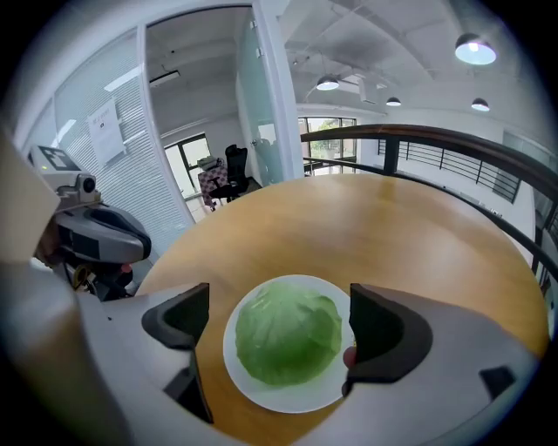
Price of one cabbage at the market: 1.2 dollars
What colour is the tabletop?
The tabletop is a light wood brown.
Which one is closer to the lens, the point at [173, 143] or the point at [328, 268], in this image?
It looks like the point at [328, 268] is nearer.
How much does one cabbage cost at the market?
One cabbage costs 1.2 dollars at the market.
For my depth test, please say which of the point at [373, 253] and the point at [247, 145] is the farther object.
The point at [247, 145] sits farther back.
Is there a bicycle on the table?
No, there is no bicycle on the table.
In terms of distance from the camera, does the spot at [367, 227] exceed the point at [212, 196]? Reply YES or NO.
NO.
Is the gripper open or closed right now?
It is open.
